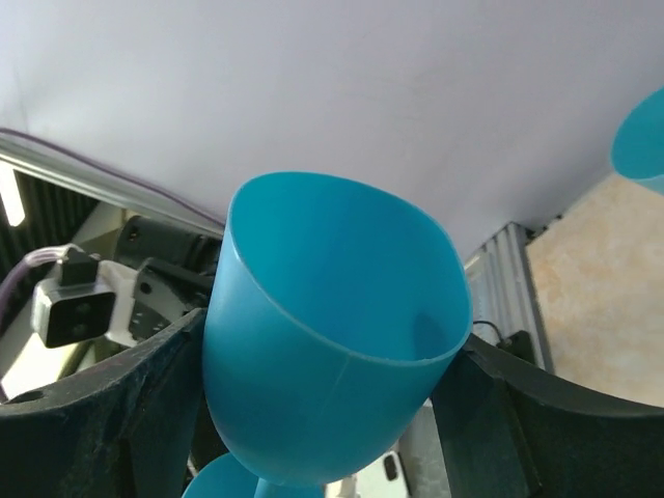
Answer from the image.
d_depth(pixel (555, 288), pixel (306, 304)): 16.2 in.
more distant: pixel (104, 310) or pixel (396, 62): Pixel (396, 62).
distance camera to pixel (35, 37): 22.1 in.
